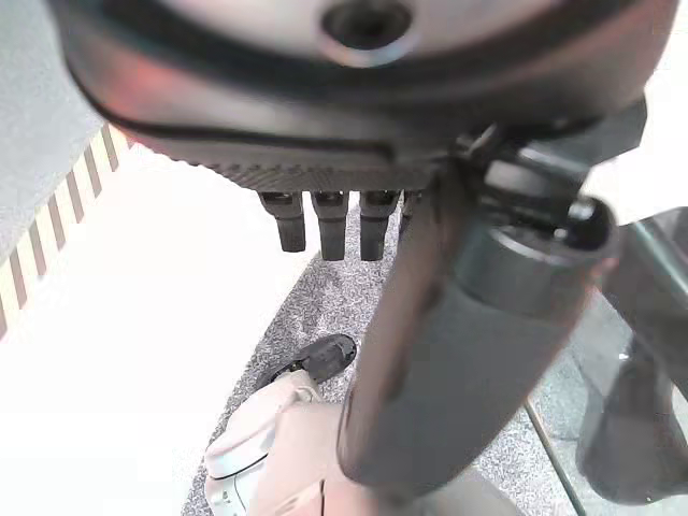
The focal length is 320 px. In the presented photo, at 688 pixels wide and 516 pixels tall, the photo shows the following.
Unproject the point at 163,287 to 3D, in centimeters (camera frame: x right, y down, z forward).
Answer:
(-35.5, 2.9, 58.2)

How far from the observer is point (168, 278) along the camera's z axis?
23.09 inches

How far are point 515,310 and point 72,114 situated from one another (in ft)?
2.843

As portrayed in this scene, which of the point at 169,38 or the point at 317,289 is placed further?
the point at 317,289

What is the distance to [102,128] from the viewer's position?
62.1 centimetres

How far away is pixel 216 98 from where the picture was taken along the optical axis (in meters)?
0.053

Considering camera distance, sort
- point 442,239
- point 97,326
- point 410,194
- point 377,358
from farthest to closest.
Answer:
1. point 97,326
2. point 410,194
3. point 377,358
4. point 442,239

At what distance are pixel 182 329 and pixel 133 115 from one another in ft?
1.969

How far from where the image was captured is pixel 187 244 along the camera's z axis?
23.69 inches

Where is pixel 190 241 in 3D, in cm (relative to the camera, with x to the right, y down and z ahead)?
(-31.8, -5.6, 60.4)

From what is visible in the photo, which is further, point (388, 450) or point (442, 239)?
point (388, 450)

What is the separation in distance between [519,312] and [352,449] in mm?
79

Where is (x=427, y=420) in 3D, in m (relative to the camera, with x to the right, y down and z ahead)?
(0.017, 0.039, 0.085)

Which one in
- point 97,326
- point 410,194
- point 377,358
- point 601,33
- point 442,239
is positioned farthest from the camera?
point 97,326

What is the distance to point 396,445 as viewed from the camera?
9.6cm

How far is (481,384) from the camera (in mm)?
73

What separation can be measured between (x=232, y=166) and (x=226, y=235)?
23.12 inches

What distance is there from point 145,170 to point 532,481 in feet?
3.069

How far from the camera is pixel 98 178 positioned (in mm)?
606

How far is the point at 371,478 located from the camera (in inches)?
4.41

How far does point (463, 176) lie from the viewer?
6.2 cm

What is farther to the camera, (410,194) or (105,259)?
(105,259)

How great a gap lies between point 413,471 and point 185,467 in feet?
1.915
